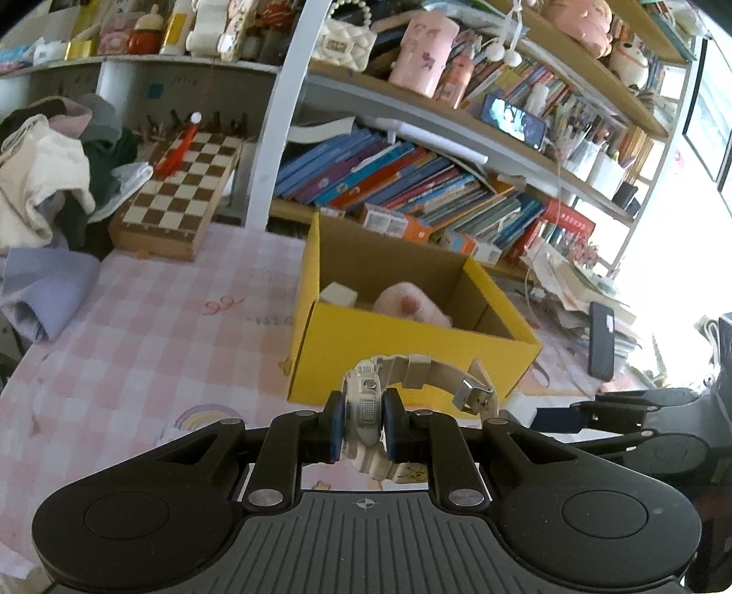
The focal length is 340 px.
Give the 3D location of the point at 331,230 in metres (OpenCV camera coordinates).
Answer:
(-0.048, -0.111, 0.437)

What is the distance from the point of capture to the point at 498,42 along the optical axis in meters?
0.420

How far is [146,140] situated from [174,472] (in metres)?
0.802

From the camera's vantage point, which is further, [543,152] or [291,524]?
[543,152]

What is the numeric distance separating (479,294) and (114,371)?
0.443m

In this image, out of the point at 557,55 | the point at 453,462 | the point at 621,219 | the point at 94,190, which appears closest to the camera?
the point at 453,462

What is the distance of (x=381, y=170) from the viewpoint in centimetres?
65.7

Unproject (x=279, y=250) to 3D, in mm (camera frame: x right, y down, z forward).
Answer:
(-149, -111, 562)

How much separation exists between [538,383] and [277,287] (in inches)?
16.74

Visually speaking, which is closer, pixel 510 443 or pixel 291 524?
pixel 291 524

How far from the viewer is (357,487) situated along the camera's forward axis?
0.261 meters

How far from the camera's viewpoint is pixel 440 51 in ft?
1.475

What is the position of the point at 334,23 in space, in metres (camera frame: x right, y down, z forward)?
(-0.056, -0.494, 0.418)

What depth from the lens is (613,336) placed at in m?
0.597

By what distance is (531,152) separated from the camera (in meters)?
0.600

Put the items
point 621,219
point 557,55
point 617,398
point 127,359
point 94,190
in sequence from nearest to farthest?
point 617,398 < point 127,359 < point 94,190 < point 557,55 < point 621,219

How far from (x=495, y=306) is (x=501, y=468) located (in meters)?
0.358

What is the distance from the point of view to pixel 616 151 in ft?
1.899

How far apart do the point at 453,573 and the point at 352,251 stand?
1.435 feet

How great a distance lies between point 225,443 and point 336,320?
18.9 centimetres

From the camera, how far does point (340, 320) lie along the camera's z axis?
26.4cm

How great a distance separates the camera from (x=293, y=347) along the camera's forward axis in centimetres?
34.6

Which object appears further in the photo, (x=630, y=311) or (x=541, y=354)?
(x=630, y=311)
